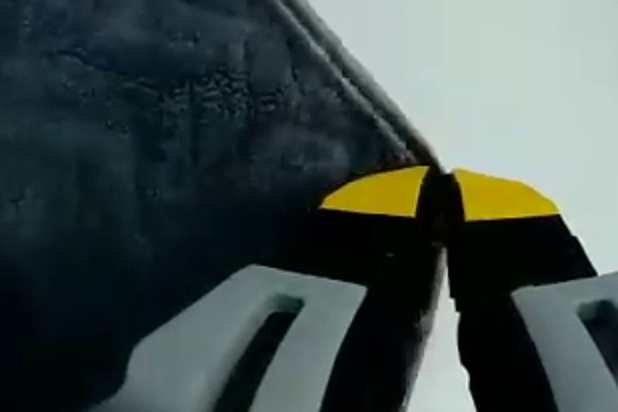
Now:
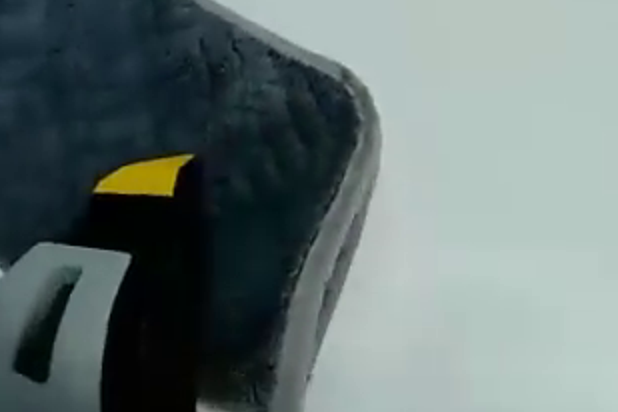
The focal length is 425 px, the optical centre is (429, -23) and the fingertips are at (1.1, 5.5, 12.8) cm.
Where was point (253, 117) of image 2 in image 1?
[294, 183]
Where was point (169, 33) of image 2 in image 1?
[202, 8]
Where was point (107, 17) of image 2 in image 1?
out of view
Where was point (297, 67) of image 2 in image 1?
[373, 127]
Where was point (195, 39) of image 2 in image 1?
[238, 35]
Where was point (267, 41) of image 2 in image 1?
[339, 73]
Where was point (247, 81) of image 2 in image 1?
[300, 127]
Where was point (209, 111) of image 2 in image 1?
[229, 157]
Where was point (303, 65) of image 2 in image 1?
[378, 126]
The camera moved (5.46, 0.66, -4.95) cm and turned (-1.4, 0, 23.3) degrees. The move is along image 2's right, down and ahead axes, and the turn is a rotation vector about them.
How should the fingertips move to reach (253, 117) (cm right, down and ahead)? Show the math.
In image 1: (294, 183)
Lens distortion: too large to triangulate
Depth by eye: about 14.8 cm
Right of the camera: about -6.8 cm
Down from the camera: about 5.4 cm
Offset = (right, down, depth) - fingertips = (-6.8, 5.4, 14.8) - (1.1, 5.5, 12.8) = (-7.9, -0.1, 2.0) cm
Between the fingers? no
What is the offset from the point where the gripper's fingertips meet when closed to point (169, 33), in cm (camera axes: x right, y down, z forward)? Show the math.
In image 1: (202, 8)
Lens distortion: too large to triangulate
Depth by eye: about 16.2 cm
Right of the camera: about -11.6 cm
Down from the camera: about 2.4 cm
Offset = (right, down, depth) - fingertips = (-11.6, 2.4, 16.2) - (1.1, 5.5, 12.8) = (-12.7, -3.1, 3.4) cm
Between the fingers? no
